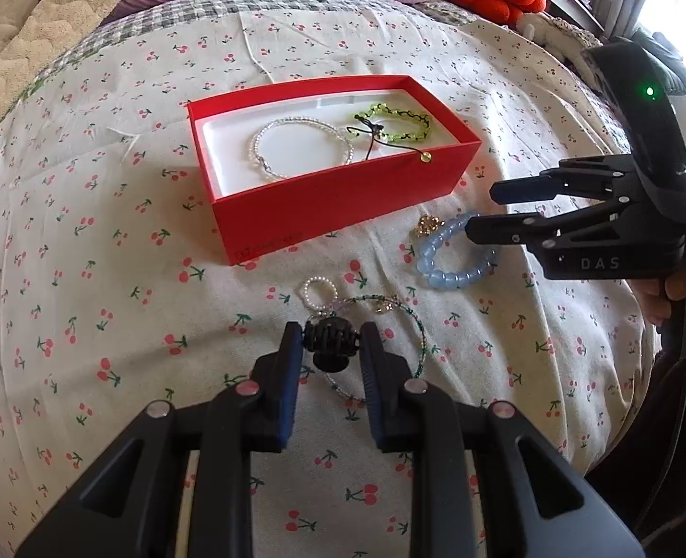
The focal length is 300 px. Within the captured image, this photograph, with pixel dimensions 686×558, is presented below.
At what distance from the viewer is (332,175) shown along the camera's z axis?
5.42 inches

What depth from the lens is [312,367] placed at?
0.496 feet

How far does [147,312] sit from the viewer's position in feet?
0.443

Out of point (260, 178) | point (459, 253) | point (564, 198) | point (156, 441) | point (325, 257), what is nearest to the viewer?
point (156, 441)

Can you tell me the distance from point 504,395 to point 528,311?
6.0cm

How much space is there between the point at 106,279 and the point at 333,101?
19.6 centimetres

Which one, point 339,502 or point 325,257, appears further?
point 325,257

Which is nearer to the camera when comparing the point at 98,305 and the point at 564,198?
the point at 98,305

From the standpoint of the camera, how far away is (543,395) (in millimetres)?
152

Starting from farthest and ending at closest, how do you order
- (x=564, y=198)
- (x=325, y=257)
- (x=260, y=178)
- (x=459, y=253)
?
(x=564, y=198) → (x=459, y=253) → (x=325, y=257) → (x=260, y=178)

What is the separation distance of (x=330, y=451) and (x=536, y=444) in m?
0.104

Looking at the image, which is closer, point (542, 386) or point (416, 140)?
point (542, 386)

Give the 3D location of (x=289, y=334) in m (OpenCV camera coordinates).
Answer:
(-0.020, 0.021, 0.110)

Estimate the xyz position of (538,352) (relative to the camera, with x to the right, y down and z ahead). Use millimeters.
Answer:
(131, 51, 163)

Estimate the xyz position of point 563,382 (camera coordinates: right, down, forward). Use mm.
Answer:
(163, 80, 163)

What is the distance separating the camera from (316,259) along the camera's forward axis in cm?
17.4

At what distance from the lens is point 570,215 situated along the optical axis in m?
0.118

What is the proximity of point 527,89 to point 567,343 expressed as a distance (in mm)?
456

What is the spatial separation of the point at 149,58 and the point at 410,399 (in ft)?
1.308

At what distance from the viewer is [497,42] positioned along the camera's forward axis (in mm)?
381

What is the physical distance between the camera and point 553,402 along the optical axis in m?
0.147

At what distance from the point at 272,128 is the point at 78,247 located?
157 millimetres

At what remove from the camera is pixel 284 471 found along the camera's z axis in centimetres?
12.0
